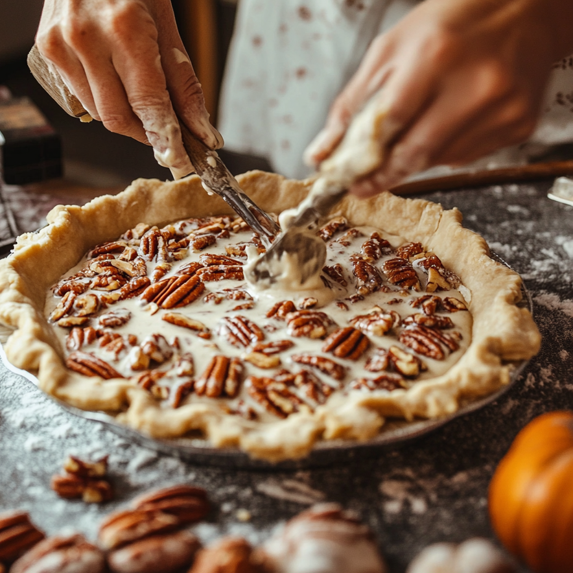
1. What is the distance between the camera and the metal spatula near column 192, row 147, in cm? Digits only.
54.0
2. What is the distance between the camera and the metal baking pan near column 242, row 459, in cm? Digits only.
43.7
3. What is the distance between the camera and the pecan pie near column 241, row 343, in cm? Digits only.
49.3
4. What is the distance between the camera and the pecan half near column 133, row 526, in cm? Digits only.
41.7
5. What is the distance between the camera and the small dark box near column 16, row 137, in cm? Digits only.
68.7
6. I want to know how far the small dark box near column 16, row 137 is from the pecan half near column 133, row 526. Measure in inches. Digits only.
13.4
